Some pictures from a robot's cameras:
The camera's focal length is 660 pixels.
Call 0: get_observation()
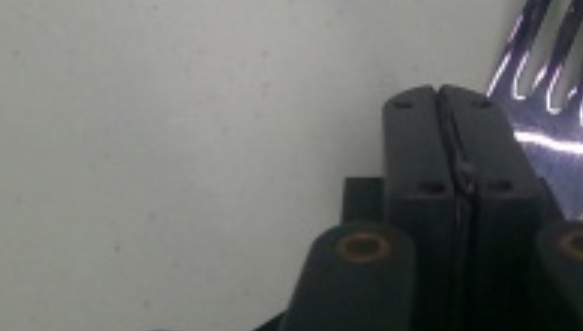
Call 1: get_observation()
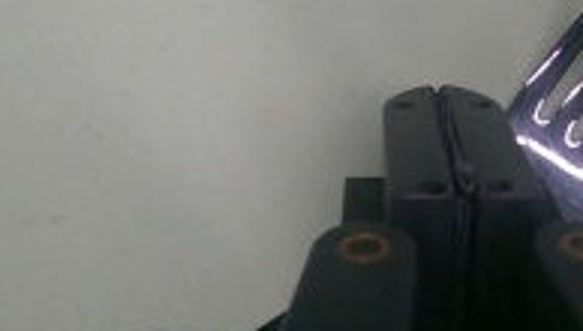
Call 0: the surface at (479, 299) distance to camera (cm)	7.5
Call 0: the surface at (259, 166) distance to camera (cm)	12.0
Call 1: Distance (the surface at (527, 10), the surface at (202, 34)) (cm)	5.9
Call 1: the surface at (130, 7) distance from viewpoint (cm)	11.9
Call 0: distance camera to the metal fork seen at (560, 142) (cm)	11.3
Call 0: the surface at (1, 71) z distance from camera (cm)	12.6
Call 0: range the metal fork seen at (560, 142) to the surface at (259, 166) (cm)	5.5
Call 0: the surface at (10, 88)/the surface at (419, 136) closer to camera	surface at (419, 136)
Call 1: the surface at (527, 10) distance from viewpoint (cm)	11.2
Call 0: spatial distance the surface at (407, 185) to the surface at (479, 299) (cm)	1.6
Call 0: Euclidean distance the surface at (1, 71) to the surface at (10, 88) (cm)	0.4
